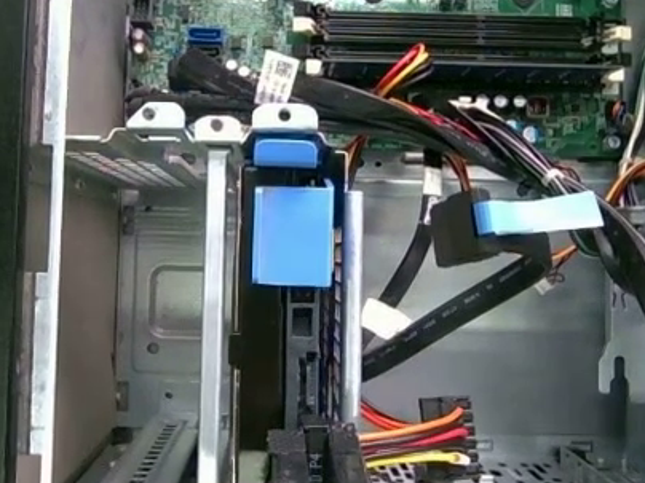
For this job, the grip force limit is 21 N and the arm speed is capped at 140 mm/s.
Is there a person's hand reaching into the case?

No

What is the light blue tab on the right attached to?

A black connector on the cables

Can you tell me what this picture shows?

It shows the inside of an open computer case, with a green circuit board, bundled cables, metal brackets and blue plastic parts.

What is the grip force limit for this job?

The grip force limit is 21 N.

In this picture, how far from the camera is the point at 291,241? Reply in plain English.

Estimated at 16.7 cm.

